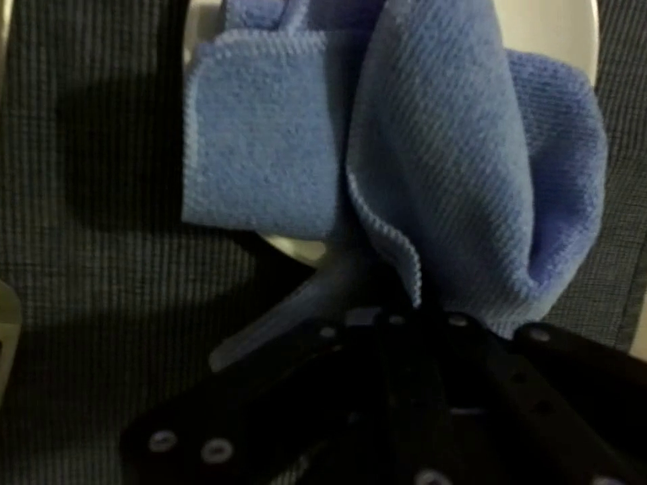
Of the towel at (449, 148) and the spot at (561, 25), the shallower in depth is the towel at (449, 148).
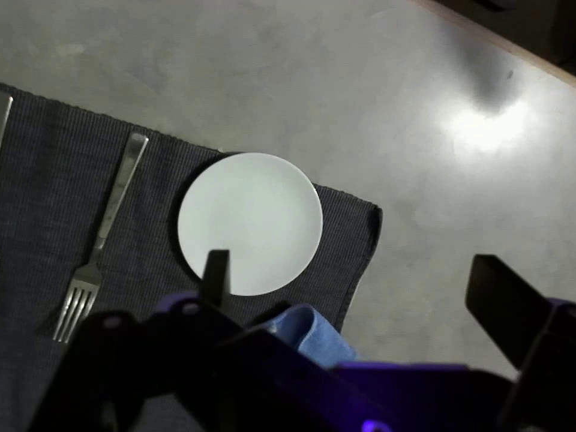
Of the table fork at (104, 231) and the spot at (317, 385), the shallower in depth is the spot at (317, 385).
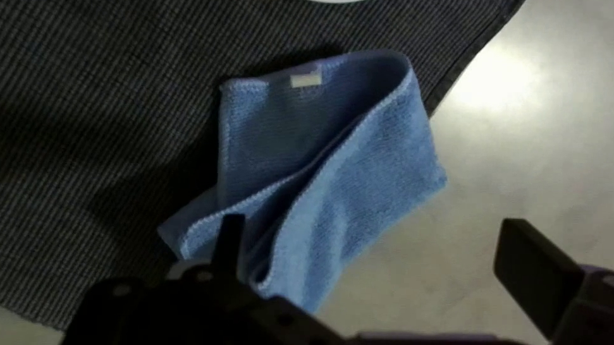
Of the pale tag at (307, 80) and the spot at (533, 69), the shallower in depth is the pale tag at (307, 80).
